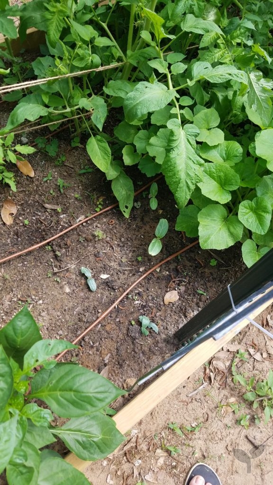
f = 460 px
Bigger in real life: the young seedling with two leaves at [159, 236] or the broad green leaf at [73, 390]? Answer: the broad green leaf
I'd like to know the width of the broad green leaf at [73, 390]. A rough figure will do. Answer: 7 cm
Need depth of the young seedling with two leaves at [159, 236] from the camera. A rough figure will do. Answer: 92 cm
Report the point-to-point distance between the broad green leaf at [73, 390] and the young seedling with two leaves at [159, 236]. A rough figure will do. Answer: 40 cm
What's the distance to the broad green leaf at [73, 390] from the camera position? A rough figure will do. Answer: 61 cm
